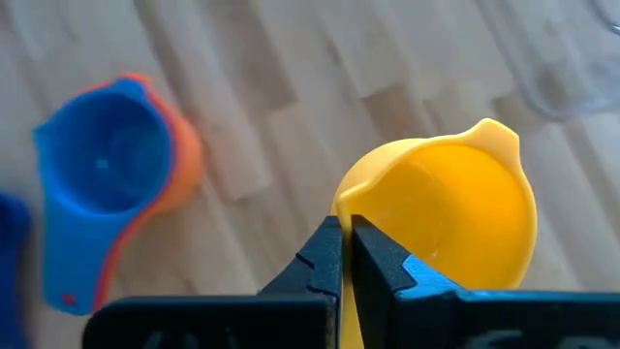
Where in the image do you see the smooth yellow plastic cup, and how far from the camera (in cm)?

(450,218), 13 cm

Depth reading at the point at (118,42)? (in cm) Roughly is fine. Reply in plain English.

I'd say 25 cm.

The point at (313,277) and the point at (51,186): which one is nearer to the camera? Reply in plain English.

The nearer one is the point at (313,277).

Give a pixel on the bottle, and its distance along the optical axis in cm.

The camera can't see the bottle from here.

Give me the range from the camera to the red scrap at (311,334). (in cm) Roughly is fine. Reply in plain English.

I can't see the red scrap here.

